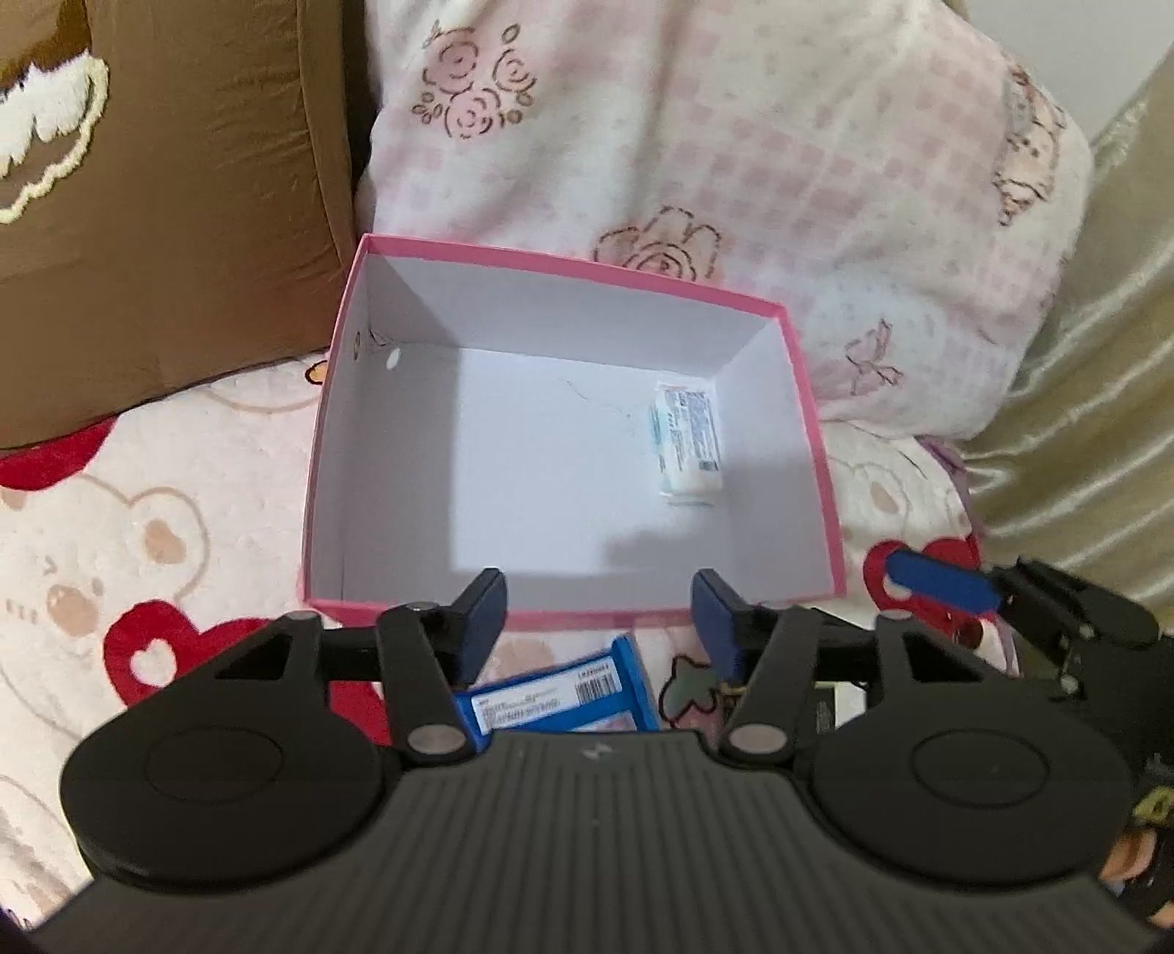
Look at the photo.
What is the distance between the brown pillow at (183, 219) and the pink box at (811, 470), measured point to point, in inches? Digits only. 16.7
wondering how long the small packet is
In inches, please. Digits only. 3.8
